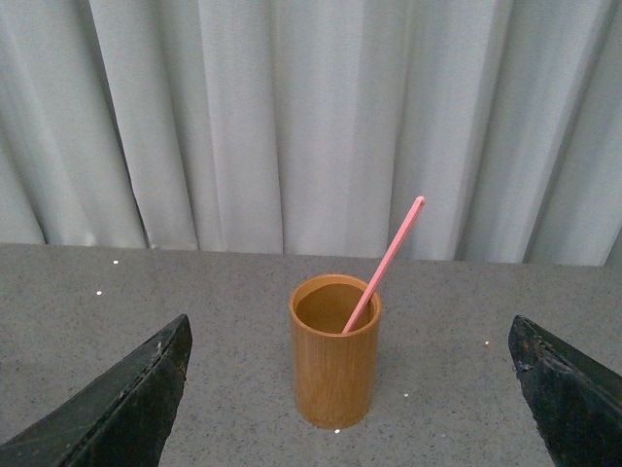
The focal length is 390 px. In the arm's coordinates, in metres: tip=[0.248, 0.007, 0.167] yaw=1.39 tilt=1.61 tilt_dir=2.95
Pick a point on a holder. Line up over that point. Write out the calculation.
Holder: pixel (335, 364)
Spot straight below the gripper: below the image
Gap right in the image: about 0.008 m
Gap up in the image: about 0.162 m
Image right, in the arm's axes = (cos(yaw), sin(yaw)) = (cos(1.39), sin(1.39)) = (0.180, 0.984)
Image up, in the arm's axes = (-sin(yaw), cos(yaw)) = (-0.984, 0.180)
Move = gap right * image right + gap up * image up = 0.008 * (0.180, 0.984) + 0.162 * (-0.984, 0.180) = (-0.158, 0.037) m
New position = tip + move = (0.248, 0.007) + (-0.158, 0.037) = (0.090, 0.044) m
Length of the move = sqrt((-0.158)^2 + 0.037^2) = 0.162 m
Lined up before the move (within 0.02 m)? 0.162 >= 0.02, so no
